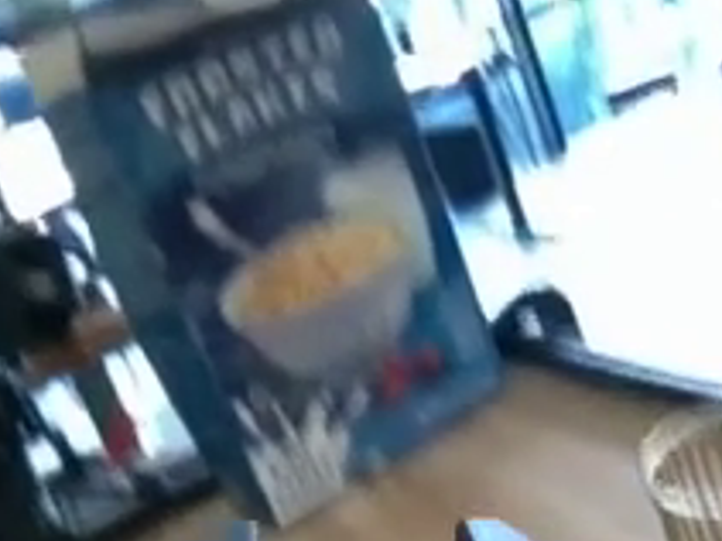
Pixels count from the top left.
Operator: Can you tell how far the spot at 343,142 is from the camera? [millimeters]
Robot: 697 millimeters
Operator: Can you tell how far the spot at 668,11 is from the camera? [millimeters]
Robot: 4087 millimeters
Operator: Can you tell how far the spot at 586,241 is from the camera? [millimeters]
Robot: 4110 millimeters
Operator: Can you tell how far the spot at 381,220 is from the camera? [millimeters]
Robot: 707 millimeters
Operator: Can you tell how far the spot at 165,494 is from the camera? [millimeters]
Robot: 745 millimeters
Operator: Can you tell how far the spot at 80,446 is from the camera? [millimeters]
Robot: 773 millimeters
